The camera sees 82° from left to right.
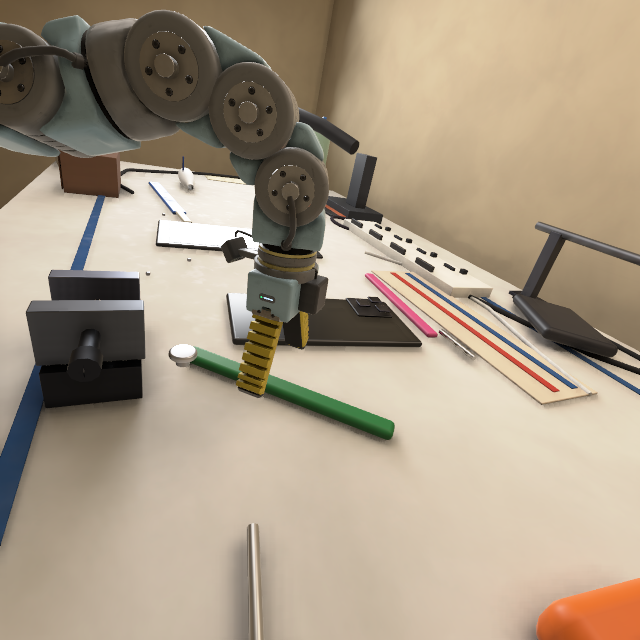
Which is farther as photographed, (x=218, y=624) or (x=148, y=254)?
(x=148, y=254)

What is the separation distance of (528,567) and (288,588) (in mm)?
263

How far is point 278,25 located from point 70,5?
4.485ft

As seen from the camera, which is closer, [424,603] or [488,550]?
[424,603]

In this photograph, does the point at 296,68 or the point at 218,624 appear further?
the point at 296,68

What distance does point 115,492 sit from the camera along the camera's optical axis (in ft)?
1.256

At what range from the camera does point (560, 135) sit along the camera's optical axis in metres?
1.345

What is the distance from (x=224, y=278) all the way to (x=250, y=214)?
71.8cm

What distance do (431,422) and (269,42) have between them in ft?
10.669

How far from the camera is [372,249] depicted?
4.685 feet

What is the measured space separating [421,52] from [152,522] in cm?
242.2

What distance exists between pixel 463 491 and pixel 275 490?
0.793 ft

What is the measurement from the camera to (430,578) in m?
0.368

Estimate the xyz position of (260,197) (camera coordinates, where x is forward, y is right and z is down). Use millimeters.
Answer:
(334, -54, -111)

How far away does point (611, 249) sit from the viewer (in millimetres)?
1006

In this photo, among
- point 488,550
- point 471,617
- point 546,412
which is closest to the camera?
point 471,617

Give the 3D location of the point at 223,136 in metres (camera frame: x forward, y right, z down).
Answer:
(0.310, -0.081, -0.155)

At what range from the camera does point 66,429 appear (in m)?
0.439

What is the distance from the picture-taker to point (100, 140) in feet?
1.097

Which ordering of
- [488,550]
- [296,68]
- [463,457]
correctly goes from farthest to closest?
[296,68] > [463,457] > [488,550]

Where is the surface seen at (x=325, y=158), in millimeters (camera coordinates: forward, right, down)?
(2266, 34, -995)

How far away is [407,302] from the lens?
1.010 m

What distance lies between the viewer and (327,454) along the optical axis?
1.583ft
